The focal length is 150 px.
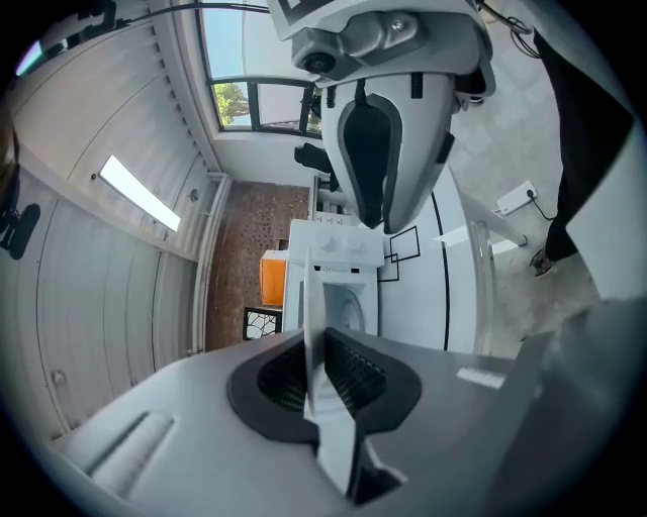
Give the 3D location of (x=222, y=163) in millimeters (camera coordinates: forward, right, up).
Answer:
(2320, -1887, 1786)

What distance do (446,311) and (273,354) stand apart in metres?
0.29

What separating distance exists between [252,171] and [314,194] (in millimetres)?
1373

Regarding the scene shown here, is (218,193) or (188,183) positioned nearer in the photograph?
(188,183)

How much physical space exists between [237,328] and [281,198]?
2.67 metres

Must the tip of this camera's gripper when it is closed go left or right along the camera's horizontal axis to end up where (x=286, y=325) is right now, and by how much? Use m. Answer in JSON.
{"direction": "left", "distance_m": 0.088}

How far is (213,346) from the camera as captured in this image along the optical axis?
209.7 cm

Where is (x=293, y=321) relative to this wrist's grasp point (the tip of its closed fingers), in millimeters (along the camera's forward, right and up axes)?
(211, -72, -91)

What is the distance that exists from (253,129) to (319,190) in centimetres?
160.5

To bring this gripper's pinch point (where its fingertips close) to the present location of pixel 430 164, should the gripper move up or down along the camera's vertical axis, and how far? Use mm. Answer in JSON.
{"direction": "up", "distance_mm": 103}

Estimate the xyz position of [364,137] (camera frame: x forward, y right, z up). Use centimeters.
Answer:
(9.4, 3.1, 8.9)

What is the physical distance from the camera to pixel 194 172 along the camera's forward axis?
1.92 metres

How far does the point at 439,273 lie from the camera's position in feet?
0.80

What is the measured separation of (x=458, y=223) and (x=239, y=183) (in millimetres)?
3708

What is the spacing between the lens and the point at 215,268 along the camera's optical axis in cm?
243.5

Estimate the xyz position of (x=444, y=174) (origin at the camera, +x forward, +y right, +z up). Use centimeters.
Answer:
(22.6, 23.5, 16.0)

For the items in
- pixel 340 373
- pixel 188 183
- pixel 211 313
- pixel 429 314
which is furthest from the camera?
pixel 211 313

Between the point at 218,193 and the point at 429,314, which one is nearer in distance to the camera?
the point at 429,314

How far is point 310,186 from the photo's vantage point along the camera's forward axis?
122.50 inches

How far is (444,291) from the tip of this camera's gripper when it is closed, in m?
0.24

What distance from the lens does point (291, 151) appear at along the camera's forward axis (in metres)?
2.31

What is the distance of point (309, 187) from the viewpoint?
3.25 meters

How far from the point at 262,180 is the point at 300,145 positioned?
121.4 centimetres

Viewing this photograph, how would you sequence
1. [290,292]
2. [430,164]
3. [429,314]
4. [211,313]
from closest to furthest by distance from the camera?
[430,164]
[429,314]
[290,292]
[211,313]

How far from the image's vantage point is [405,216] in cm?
9.4

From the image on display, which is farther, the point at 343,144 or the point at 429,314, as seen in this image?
the point at 429,314

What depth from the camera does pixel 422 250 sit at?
28.8 cm
